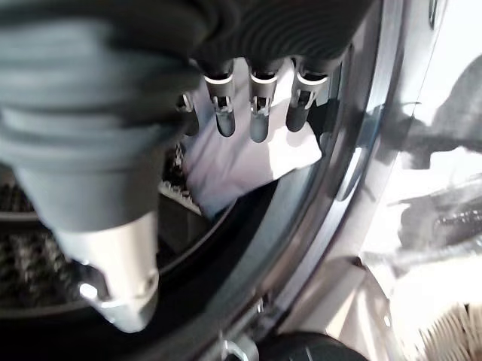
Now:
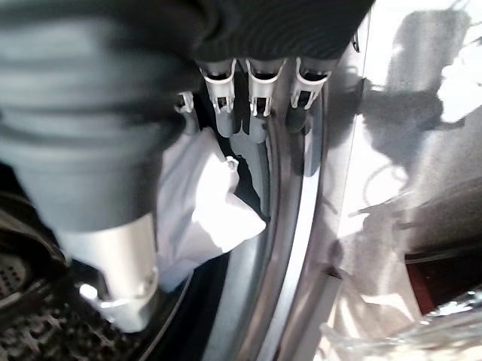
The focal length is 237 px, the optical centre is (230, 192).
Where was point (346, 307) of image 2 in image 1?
[363, 301]
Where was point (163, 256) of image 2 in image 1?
[219, 171]
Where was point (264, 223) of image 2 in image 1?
[320, 154]
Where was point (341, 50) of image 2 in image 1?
on the gripper
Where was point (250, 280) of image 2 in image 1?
[293, 209]
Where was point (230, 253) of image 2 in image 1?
[278, 182]
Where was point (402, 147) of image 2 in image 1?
[461, 138]
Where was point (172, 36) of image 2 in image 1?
on the gripper
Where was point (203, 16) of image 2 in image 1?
on the gripper
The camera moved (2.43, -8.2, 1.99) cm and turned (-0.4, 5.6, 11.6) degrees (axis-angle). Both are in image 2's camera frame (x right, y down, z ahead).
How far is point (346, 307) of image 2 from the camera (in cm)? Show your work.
Same point in image 1: (363, 301)
Lens distortion: small
Without the rotation = (363, 301) rotated by (0.4, -5.6, -11.6) degrees = (351, 268)
Shift in y = 268 - 307 = -39 px
Pixels from centre = 268 - 192 = 76 px
Depth = (focal length * move down - pixels from centre * move ahead) / shift = (237 * (-8.2) - 76 * 1.99) / (-39) = (-1943.4 - 151.24) / (-39) = -2094.64 / (-39) = 53.7 cm
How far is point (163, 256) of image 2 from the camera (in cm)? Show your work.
Same point in image 1: (219, 171)
Lens distortion: small
Without the rotation = (219, 171) rotated by (0.4, -5.6, -11.6) degrees = (192, 174)
Shift in y = 174 - 256 = -82 px
Pixels from centre = 174 - 192 = -18 px
Depth = (focal length * move down - pixels from centre * move ahead) / shift = (237 * (-8.2) - (-18) * 1.99) / (-82) = (-1943.4 - (-35.82)) / (-82) = -1907.58 / (-82) = 23.3 cm
